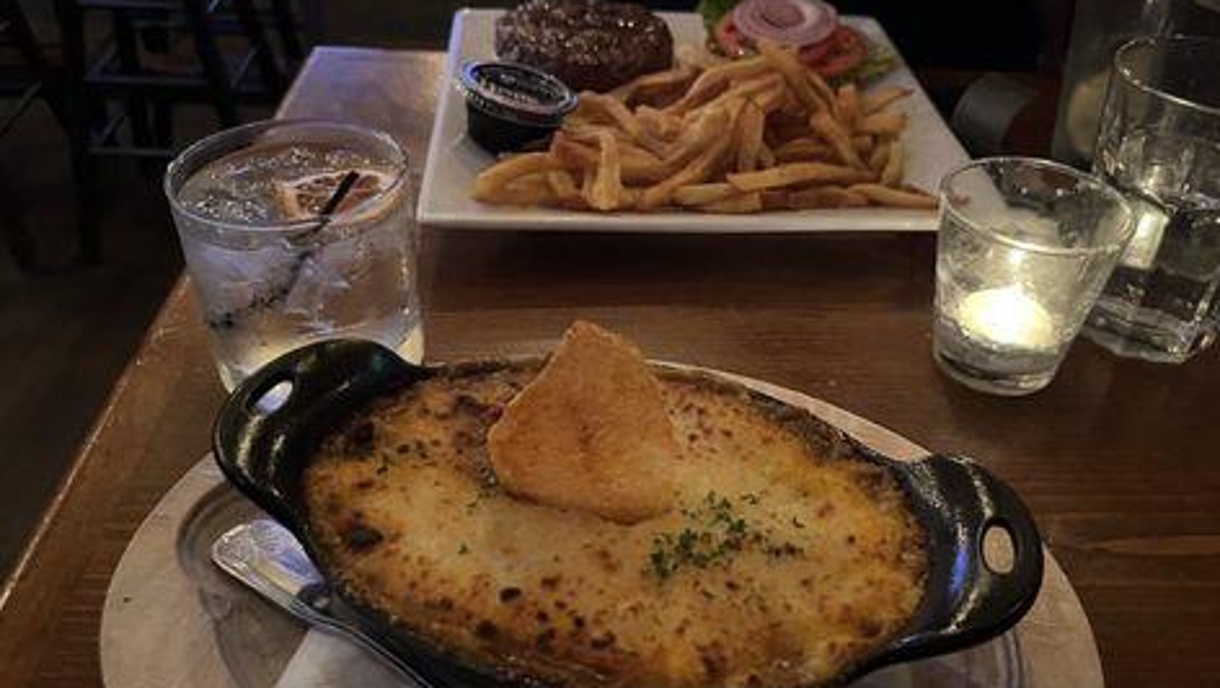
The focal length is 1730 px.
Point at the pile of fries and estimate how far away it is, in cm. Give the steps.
Position in the image: (717, 143)
Edge pixels: (479, 174), (903, 128)
Apparent span = √((903 − 479)² + (174 − 128)²) = 426 px
Actual span ≈ 19.8 cm
Depth = focal length × actual span ÷ apparent span = 1730 × 19.8 ÷ 426 = 80.4 cm
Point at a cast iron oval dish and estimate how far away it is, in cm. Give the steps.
Position in the image: (378, 373)
Edge pixels: (215, 451), (1030, 606)
Apparent span = √((1030 − 215)² + (606 − 451)²) = 830 px
Actual span ≈ 24.4 cm
Depth = focal length × actual span ÷ apparent span = 1730 × 24.4 ÷ 830 = 50.9 cm
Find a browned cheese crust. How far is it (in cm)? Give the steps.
Position in the image: (616, 588)
Edge pixels: (311, 510), (921, 583)
Apparent span = √((921 − 311)² + (583 − 510)²) = 614 px
Actual span ≈ 17.8 cm
Depth = focal length × actual span ÷ apparent span = 1730 × 17.8 ÷ 614 = 50.2 cm
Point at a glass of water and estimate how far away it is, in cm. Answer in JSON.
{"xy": [1198, 182], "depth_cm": 70.9}
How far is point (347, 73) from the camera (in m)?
0.897
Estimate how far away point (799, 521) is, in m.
0.519
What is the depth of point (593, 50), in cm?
90.2
